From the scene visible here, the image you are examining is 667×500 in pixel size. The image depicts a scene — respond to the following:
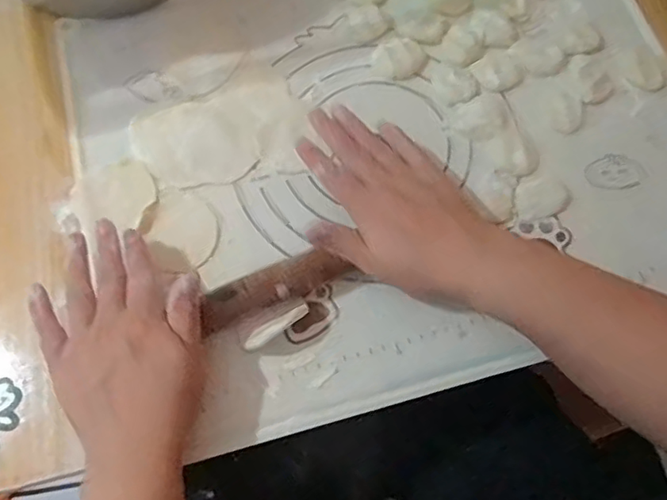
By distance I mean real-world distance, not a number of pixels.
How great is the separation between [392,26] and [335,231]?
8.94 inches

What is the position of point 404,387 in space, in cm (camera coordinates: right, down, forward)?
(5.0, 9.7, 41.3)

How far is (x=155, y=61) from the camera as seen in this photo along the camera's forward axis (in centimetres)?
51.8

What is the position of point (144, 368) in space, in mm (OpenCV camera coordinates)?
(-116, 73, 364)

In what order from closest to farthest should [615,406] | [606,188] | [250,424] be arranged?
[615,406] → [250,424] → [606,188]

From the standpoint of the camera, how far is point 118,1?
0.531 m

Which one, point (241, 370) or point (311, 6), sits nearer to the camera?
point (241, 370)

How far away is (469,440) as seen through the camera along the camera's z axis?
1.502 ft

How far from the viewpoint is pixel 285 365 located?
42.0 centimetres

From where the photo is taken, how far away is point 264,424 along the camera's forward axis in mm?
405

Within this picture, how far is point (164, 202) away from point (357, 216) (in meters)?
0.158

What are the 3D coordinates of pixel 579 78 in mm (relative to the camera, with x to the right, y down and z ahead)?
(206, -143, 495)

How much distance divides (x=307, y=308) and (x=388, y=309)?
0.198ft

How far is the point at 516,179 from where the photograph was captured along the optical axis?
46.7 centimetres

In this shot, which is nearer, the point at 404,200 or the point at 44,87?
the point at 404,200

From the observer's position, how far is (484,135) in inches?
18.57

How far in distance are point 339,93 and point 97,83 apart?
0.207 meters

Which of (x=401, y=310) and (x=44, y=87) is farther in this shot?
(x=44, y=87)

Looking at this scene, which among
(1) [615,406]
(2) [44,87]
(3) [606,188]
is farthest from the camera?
(2) [44,87]

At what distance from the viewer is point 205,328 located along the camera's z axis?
1.317ft

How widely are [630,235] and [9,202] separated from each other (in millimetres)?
485

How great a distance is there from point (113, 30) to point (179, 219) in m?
0.203

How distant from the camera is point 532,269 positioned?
1.218ft
